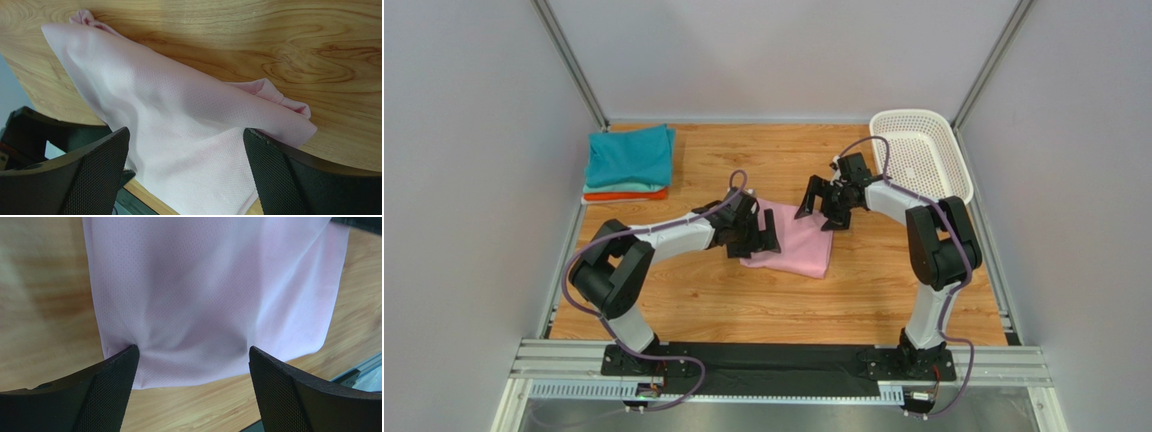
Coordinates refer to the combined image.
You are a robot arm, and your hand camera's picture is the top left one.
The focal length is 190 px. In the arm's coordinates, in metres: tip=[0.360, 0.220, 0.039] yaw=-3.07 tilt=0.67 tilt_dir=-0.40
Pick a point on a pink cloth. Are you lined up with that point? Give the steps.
Pink cloth: pixel (179, 121)
Spot straight below the gripper: (194, 122)
Error right in the image ~ -0.015 m
Error up in the image ~ -0.006 m
Image right, in the arm's axes = (cos(yaw), sin(yaw)) = (cos(-3.07), sin(-3.07)) = (-0.997, -0.072)
Image up, in the arm's axes = (-sin(yaw), cos(yaw)) = (0.072, -0.997)
Move = error right * image right + error up * image up = -0.015 * (-0.997, -0.072) + (-0.006) * (0.072, -0.997) = (0.015, 0.007) m
Goal = tip + move = (0.360, 0.220) + (0.015, 0.007) = (0.375, 0.227) m
Length of the move = sqrt(0.015**2 + 0.007**2) = 0.017 m
Lined up (within 0.02 m)? 0.017 < 0.02, so yes
